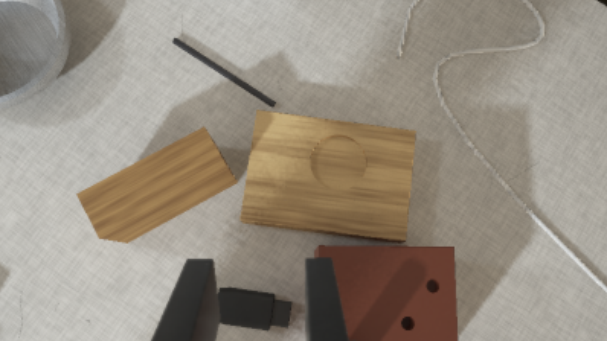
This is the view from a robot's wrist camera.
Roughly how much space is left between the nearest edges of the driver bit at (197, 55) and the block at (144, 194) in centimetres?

about 4.1 cm

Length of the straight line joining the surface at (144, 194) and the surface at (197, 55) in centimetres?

about 10.7 cm

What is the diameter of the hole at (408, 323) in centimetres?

about 0.7 cm

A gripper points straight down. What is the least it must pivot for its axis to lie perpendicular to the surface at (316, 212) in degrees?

about 0 deg

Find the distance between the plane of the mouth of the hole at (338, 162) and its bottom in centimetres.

about 0.4 cm

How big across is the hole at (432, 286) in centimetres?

about 0.7 cm

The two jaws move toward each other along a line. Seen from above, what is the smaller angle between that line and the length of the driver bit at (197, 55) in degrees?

about 34 deg

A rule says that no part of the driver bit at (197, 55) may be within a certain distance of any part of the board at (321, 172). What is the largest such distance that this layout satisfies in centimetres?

about 0.8 cm

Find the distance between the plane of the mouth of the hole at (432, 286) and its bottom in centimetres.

about 0.6 cm

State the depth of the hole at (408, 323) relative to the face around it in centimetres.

about 1.0 cm

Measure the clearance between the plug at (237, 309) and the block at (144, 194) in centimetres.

about 5.3 cm

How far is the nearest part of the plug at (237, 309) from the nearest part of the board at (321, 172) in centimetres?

about 4.0 cm

